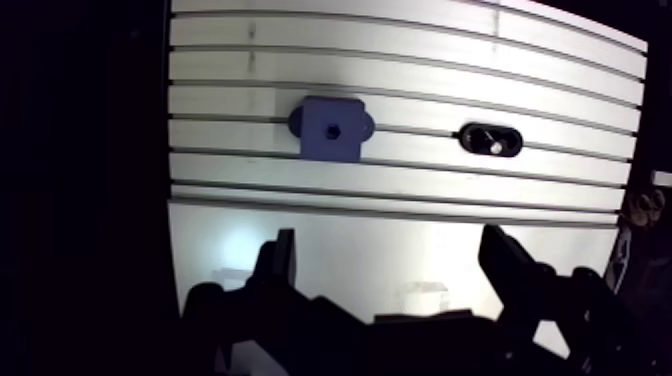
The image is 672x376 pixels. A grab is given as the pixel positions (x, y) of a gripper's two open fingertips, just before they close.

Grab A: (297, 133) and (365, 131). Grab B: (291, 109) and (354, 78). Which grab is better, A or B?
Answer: A

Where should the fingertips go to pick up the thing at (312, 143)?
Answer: [[296, 125], [366, 130]]

